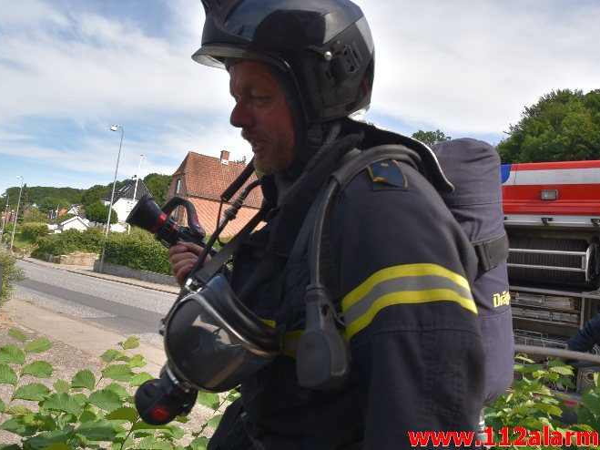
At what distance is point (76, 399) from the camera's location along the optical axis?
1.66 metres

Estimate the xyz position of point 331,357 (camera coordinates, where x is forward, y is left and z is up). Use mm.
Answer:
(961, -57, -237)

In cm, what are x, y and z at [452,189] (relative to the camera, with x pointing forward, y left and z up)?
(137, -39, 9)

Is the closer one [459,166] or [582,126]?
[459,166]

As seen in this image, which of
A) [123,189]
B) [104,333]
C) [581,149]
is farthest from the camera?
[123,189]

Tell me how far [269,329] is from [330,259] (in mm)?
218

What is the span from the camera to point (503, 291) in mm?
1408

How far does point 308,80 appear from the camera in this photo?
1.43m

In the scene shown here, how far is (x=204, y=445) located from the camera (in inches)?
71.3

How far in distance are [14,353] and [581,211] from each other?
5.26 metres

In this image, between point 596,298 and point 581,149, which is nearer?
point 596,298

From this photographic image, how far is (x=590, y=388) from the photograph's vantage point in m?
2.10

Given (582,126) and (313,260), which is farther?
(582,126)

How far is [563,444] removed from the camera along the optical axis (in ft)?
5.65

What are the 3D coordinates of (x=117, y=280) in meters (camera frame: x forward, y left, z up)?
(27.41, 9.29, -2.81)

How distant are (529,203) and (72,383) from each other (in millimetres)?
5201

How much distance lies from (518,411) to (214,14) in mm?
1634

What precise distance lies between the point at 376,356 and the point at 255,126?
2.58 ft

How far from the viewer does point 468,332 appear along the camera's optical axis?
96cm

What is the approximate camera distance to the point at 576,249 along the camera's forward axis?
5.43 meters

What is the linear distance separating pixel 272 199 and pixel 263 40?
50 centimetres

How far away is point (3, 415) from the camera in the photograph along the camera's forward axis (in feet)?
5.31

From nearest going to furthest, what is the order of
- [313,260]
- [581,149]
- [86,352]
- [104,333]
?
[313,260] → [86,352] → [104,333] → [581,149]
